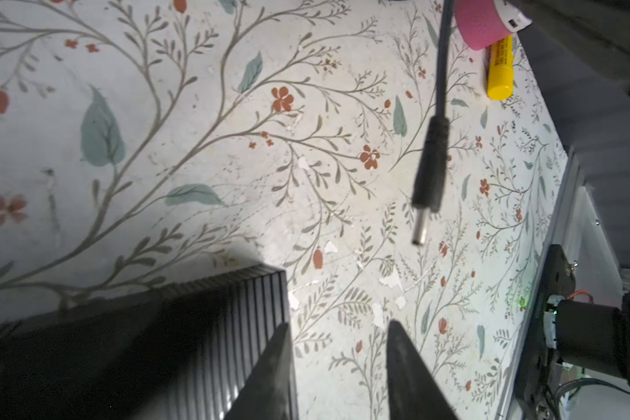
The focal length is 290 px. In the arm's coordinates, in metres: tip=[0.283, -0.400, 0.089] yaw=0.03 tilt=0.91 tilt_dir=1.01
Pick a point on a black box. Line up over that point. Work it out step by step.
Black box: pixel (146, 353)
Where the gripper would land: (276, 317)
Error right in the image: about -0.047 m
Error up in the image: about -0.006 m
Image right, in the arm's axes = (cos(yaw), sin(yaw)) = (cos(0.03), sin(0.03)) = (1.000, 0.030)
Image up, in the arm's axes = (-sin(yaw), cos(yaw)) = (-0.030, 1.000)
Move = error right * image right + error up * image up = -0.047 * (1.000, 0.030) + (-0.006) * (-0.030, 1.000) = (-0.047, -0.007) m
New position = tip + move = (0.283, -0.400) + (-0.047, -0.007) = (0.236, -0.407) m
Distance to move = sqrt((-0.047)^2 + (-0.007)^2) = 0.048 m
Already lined up (within 0.02 m)? 0.048 >= 0.02, so no
